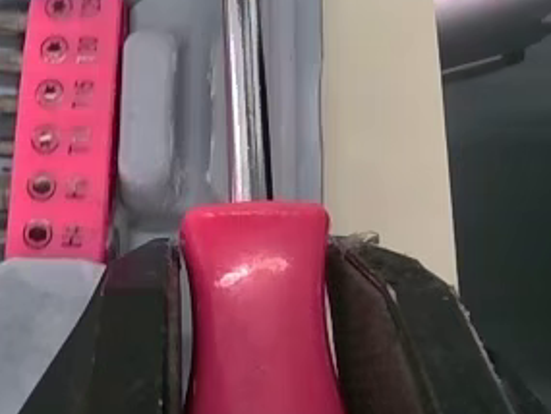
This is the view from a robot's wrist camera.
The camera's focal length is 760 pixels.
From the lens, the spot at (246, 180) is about 10.8 cm away.
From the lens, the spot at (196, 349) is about 8.5 cm away.
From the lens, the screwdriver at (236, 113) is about 11.1 cm away.
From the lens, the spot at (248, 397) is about 8.0 cm away.
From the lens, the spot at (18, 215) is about 11.7 cm away.
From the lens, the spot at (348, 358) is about 8.6 cm away.
